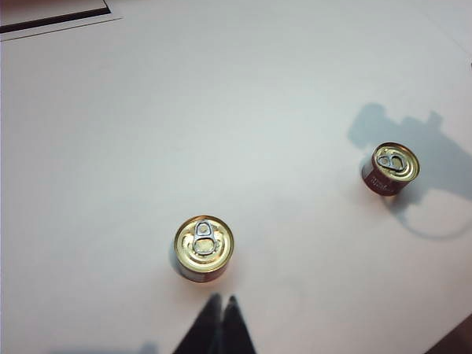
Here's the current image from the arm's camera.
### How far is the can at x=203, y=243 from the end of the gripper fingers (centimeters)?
My estimate: 20.3cm.

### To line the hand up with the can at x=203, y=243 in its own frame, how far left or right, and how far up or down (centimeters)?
Go 3.7cm left and 11.8cm down.

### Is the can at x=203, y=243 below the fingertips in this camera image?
No.

